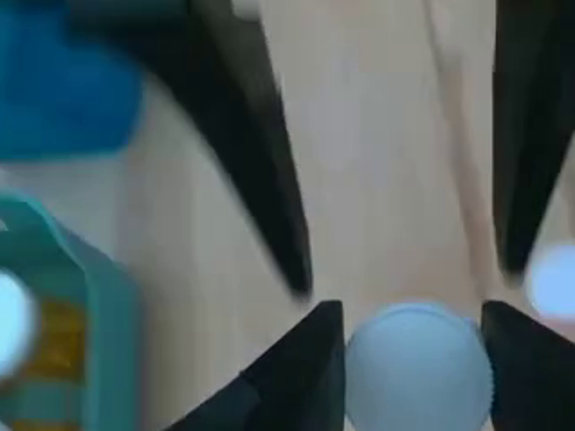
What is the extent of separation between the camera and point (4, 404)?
31.5 centimetres

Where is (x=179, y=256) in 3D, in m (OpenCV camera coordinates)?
(-0.055, 0.022, 0.314)

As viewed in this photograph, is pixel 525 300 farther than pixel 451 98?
No

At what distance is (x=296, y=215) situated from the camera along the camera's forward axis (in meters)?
0.138

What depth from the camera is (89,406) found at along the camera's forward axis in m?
0.248

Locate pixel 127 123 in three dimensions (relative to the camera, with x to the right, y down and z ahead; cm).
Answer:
(-8.8, -5.1, 34.1)

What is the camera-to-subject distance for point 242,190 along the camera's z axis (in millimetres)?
132

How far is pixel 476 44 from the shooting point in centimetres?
29.3

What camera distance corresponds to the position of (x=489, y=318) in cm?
9.6

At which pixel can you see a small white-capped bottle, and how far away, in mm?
(565,282), 185 mm

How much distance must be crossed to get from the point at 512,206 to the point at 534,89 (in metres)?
0.027

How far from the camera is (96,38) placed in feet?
0.366

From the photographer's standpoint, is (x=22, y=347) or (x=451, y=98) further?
(x=451, y=98)

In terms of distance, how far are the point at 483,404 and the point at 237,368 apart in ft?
0.669

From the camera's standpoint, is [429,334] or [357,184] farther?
[357,184]

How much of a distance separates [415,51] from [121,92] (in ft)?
0.534

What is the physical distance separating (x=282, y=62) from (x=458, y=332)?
0.260m

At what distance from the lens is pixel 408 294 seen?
0.868ft
